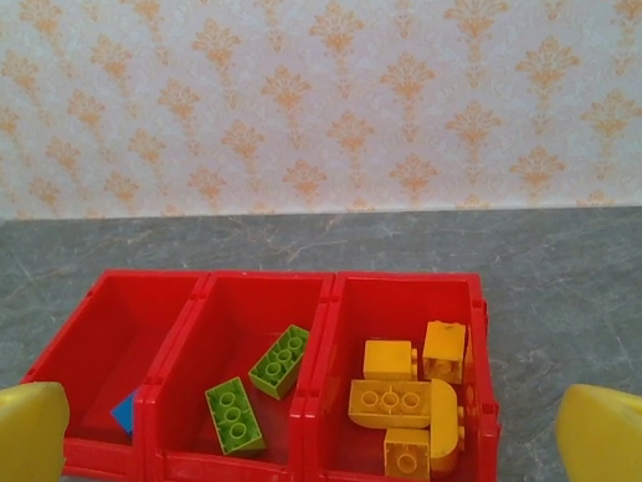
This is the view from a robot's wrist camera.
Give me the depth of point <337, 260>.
56.2 centimeters, roughly.
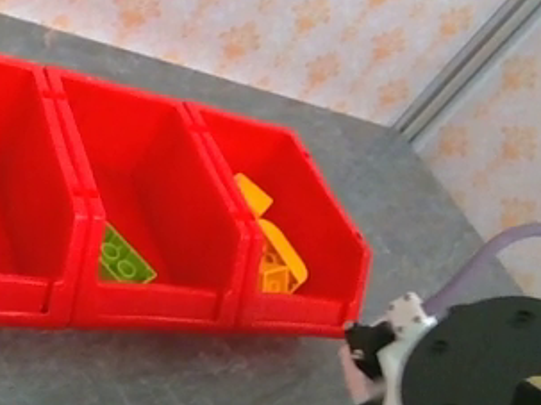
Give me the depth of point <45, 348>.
40.4 centimeters, roughly.
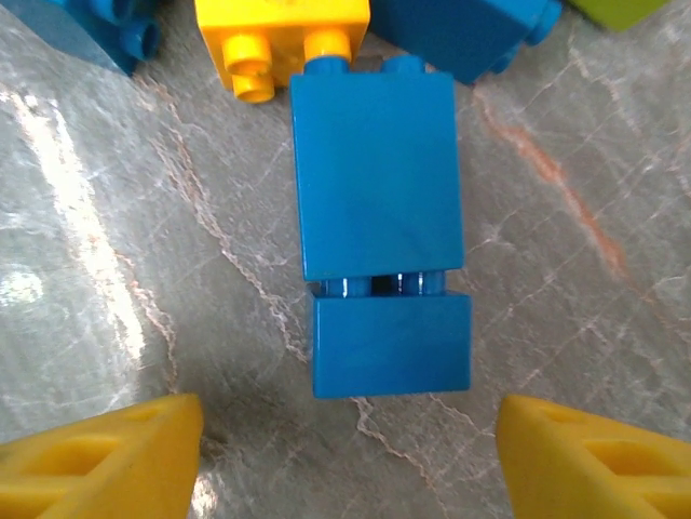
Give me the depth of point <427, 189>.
8.1 centimeters, roughly.
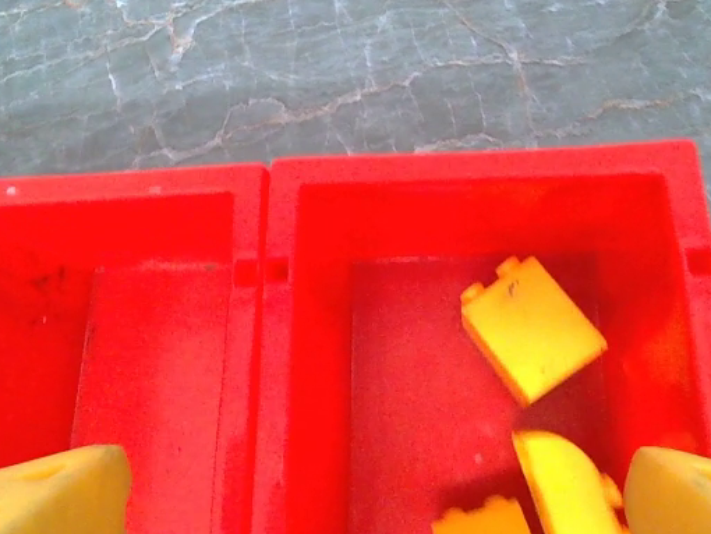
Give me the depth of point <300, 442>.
15.0 centimeters, roughly.
